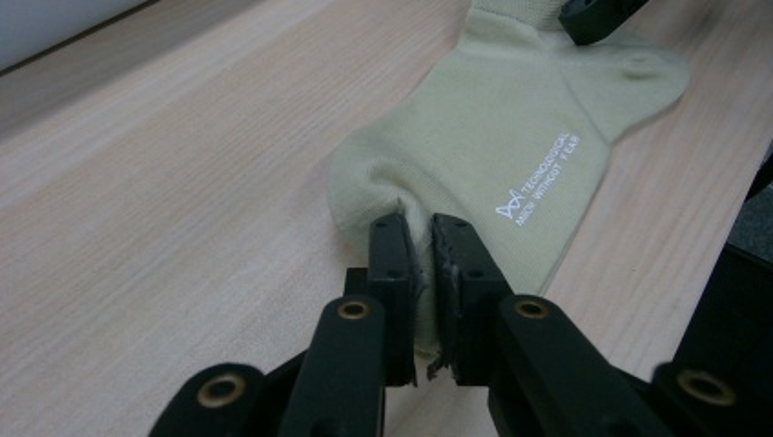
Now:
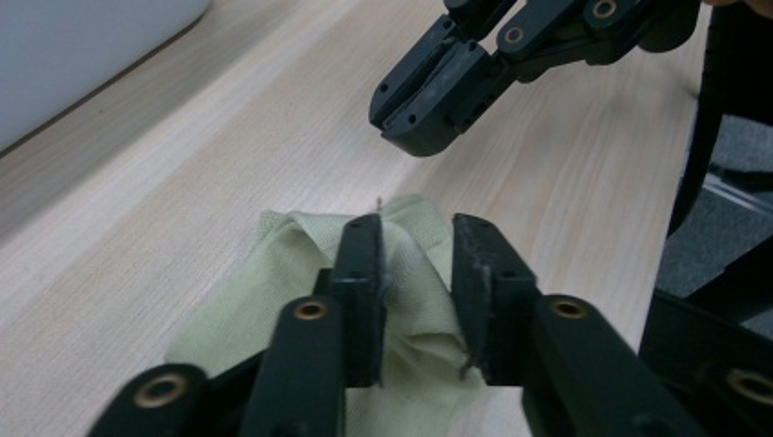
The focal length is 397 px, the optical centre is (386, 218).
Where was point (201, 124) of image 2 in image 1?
out of view
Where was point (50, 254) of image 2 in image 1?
[225, 51]
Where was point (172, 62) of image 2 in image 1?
out of view
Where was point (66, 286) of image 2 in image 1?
[237, 73]
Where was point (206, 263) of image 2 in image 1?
[347, 74]
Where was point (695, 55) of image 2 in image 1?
out of view
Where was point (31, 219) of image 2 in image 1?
[212, 27]
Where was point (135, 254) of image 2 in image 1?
[290, 60]
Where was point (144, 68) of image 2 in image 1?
out of view
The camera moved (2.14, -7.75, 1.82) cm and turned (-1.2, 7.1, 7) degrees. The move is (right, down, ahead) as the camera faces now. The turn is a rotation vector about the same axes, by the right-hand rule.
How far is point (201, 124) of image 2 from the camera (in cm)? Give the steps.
In image 1: out of view, so can't triangulate
Depth ≈ 17.2 cm
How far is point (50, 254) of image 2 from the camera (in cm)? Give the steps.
In image 1: (225, 51)
Lens distortion: small
Corrected for the turn = (225, 51) rotated by (1.2, -7.1, -7) degrees = (141, 56)
Shift in y = 56 − 254 = -198 px
Pixels from centre = 56 − 218 = -162 px
Depth = (focal length × move down − pixels from centre × move ahead) ÷ shift = (397 × (-7.75) − (-162) × 1.82) ÷ (-198) = (-3076.75 − (-294.84)) ÷ (-198) = -2781.91 ÷ (-198) = 14.1 cm
